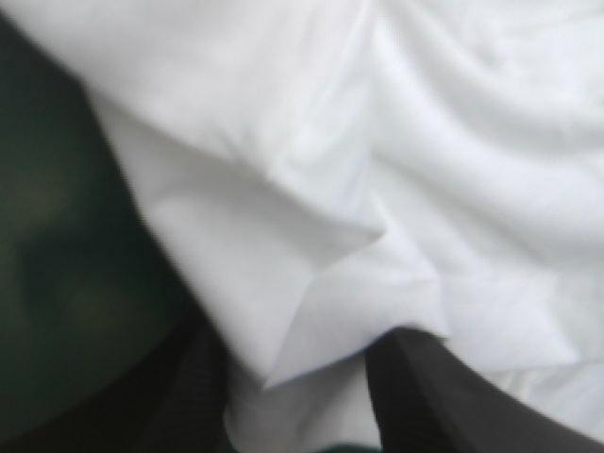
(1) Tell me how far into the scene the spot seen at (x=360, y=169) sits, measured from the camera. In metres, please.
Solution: 0.111
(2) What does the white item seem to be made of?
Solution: It seems to be made of soft fabric.
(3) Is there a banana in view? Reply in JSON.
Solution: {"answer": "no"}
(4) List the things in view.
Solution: White cloth, black gripper fingers, dark green surface
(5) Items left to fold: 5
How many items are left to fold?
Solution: There are 5 items left to fold.
